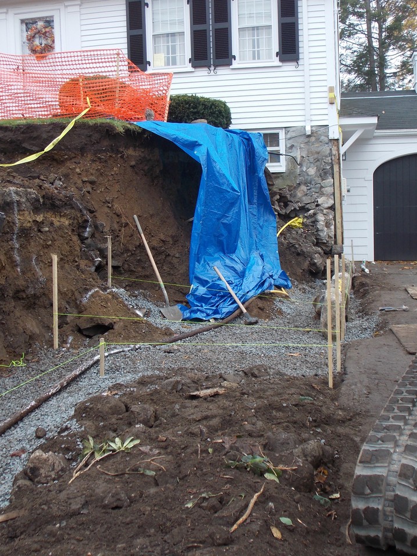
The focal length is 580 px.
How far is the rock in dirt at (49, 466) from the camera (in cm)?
361.5
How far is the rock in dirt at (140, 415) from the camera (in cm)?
439.1
